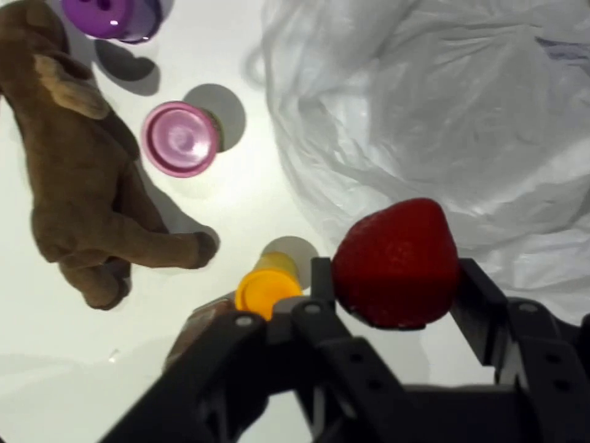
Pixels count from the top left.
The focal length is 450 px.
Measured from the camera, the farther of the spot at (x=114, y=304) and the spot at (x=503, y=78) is the spot at (x=114, y=304).
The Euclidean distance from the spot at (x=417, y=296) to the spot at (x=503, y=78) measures 24.8 cm.
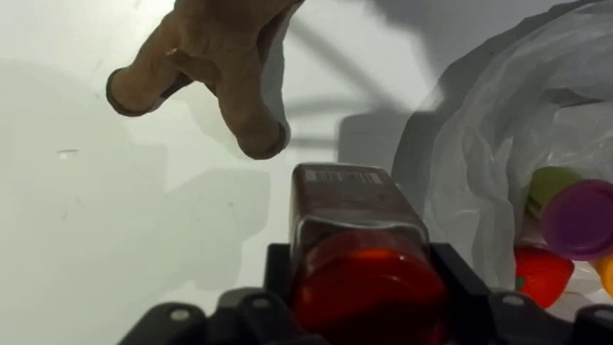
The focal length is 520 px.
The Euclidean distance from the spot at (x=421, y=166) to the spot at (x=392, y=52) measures 8.0 cm.
